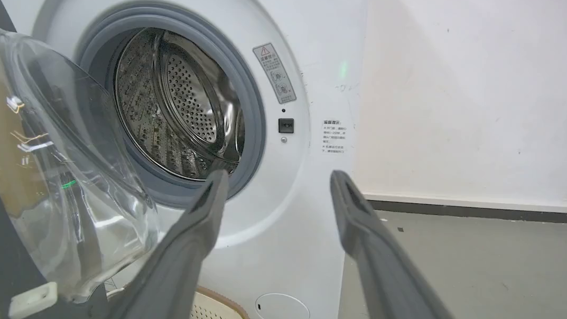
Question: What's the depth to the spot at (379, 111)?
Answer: 82.6 cm.

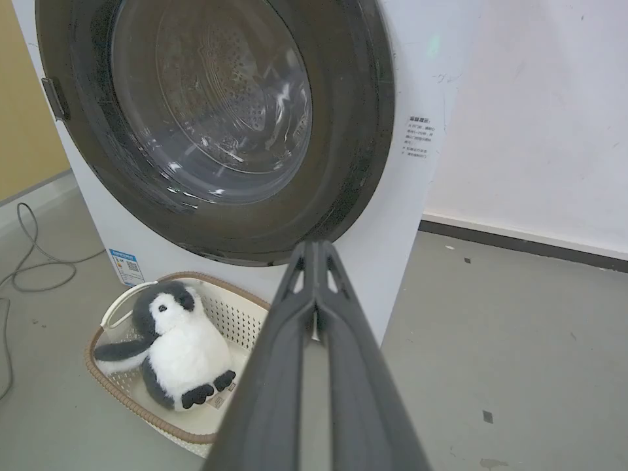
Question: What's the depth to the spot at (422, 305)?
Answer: 79.4 cm.

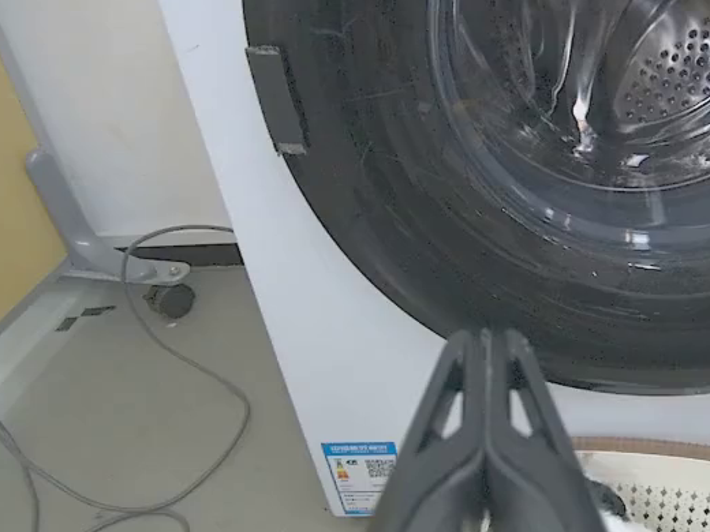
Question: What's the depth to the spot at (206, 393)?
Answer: 95.1 cm.

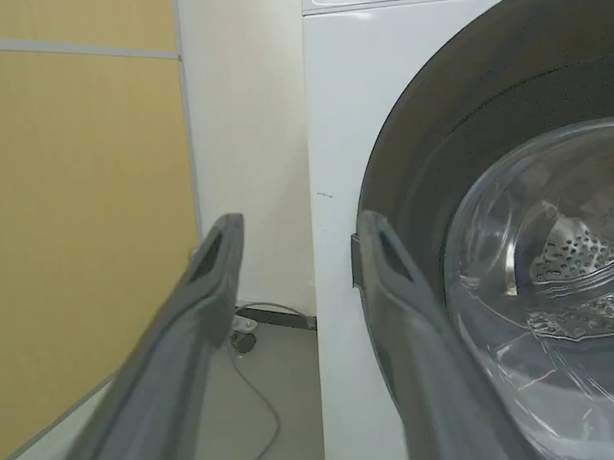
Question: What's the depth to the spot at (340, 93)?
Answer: 41.7 cm.

